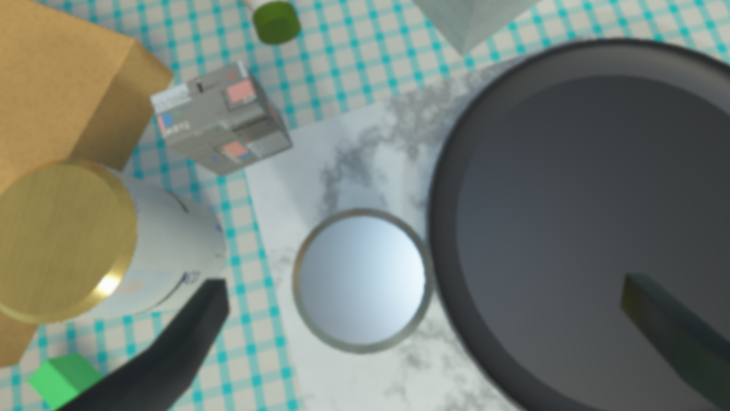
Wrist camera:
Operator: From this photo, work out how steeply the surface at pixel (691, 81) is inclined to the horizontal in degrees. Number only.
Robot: 21
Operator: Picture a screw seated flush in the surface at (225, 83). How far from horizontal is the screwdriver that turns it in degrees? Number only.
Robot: 90
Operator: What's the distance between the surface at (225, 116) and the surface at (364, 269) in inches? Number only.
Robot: 5
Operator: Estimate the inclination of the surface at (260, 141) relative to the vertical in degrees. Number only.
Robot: 0
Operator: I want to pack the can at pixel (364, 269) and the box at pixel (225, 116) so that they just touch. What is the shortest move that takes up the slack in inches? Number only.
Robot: 3
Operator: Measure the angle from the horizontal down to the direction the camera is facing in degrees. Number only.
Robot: 79
